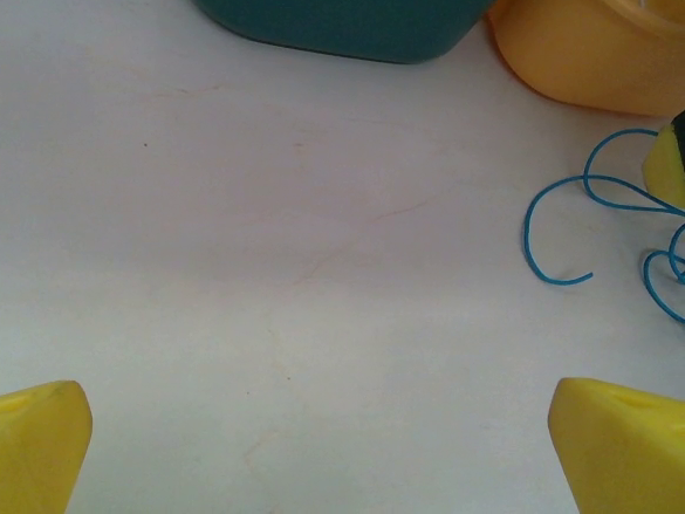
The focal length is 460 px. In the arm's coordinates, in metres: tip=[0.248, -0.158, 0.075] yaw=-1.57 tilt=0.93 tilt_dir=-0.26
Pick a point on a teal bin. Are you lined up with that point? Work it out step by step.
Teal bin: pixel (402, 7)
Where the gripper would land if it went straight down: (257, 420)
Gap right in the picture ≈ 0.043 m
Gap up in the picture ≈ 0.150 m
Picture right, in the arm's axes = (cos(yaw), sin(yaw)) = (cos(-1.57), sin(-1.57)) = (0.001, -1.000)
Picture up, in the arm's axes = (-sin(yaw), cos(yaw)) = (1.000, 0.001)
Move = gap right × picture right + gap up × picture up = 0.043 × (0.001, -1.000) + 0.150 × (1.000, 0.001) = (0.150, -0.043) m
Target = tip + move = (0.248, -0.158) + (0.150, -0.043) = (0.398, -0.201) m
Length of the move = √(0.150² + (-0.043)²) = 0.156 m
Lined up (within 0.02 m)? 0.156 ≥ 0.02, so no
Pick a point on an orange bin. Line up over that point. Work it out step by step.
Orange bin: pixel (576, 39)
Where the gripper would land if it went straight down: (257, 420)
Gap right in the picture ≈ 0.133 m
Gap up in the picture ≈ 0.161 m
Picture right, in the arm's axes = (cos(yaw), sin(yaw)) = (cos(-1.57), sin(-1.57)) = (0.001, -1.000)
Picture up, in the arm's axes = (-sin(yaw), cos(yaw)) = (1.000, 0.001)
Move = gap right × picture right + gap up × picture up = 0.133 × (0.001, -1.000) + 0.161 × (1.000, 0.001) = (0.161, -0.133) m
Target = tip + move = (0.248, -0.158) + (0.161, -0.133) = (0.409, -0.291) m
Length of the move = √(0.161² + (-0.133)²) = 0.209 m
Lined up already (within 0.02 m)? 0.209 ≥ 0.02, so no
